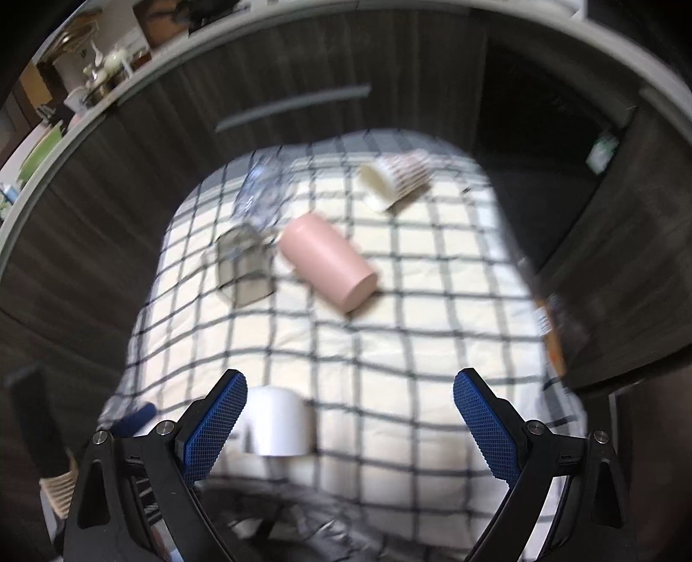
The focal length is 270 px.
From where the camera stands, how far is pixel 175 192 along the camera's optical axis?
1020mm

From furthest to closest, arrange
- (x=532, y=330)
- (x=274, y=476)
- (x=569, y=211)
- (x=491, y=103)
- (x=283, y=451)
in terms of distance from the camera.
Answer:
(x=491, y=103)
(x=569, y=211)
(x=532, y=330)
(x=274, y=476)
(x=283, y=451)

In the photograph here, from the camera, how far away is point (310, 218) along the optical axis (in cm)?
28.5

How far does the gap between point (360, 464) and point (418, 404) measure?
3.34 inches

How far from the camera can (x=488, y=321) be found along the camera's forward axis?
272 mm

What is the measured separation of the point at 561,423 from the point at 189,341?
1.562 feet

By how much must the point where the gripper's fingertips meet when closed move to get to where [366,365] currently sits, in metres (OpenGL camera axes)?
(0.016, -0.035, -0.145)

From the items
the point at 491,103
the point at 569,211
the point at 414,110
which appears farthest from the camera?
the point at 414,110

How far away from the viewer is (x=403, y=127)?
2.804 feet

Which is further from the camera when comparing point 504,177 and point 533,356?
point 504,177

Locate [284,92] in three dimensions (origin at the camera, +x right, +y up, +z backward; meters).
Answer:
(-0.224, 0.704, -0.698)

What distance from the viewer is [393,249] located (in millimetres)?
333

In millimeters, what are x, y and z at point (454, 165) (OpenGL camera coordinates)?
(176, 222, -387)

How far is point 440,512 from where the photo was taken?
0.632 ft

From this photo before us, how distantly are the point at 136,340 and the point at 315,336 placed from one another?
323 mm

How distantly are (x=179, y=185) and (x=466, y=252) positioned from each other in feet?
4.125

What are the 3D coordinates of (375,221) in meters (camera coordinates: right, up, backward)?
(0.035, 0.104, -0.356)

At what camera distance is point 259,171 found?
1.138 ft

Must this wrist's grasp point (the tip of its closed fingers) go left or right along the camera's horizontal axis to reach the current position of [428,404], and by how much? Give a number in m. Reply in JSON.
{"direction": "right", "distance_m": 0.079}

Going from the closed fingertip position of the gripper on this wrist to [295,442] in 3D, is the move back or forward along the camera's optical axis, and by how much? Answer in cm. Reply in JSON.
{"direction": "forward", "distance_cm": 8.7}

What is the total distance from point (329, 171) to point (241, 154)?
2.423ft

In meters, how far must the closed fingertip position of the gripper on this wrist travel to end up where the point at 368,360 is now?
0.152

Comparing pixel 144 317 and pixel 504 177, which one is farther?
pixel 504 177

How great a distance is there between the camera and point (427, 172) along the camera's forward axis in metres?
0.344

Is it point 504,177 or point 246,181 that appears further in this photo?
point 504,177

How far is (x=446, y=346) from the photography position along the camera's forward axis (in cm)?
26.9

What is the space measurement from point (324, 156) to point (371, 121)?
0.574 meters
